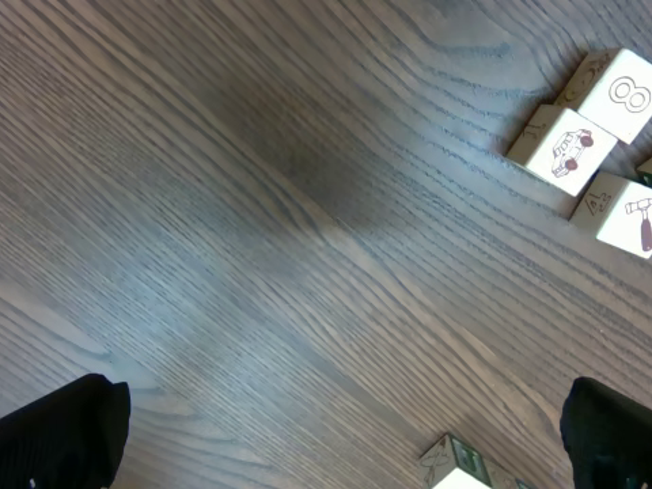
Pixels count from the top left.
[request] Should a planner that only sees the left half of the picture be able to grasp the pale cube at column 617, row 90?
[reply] no
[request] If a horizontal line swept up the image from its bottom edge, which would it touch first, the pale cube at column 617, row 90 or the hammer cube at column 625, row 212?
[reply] the hammer cube
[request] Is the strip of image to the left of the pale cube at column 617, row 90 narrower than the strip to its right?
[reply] no
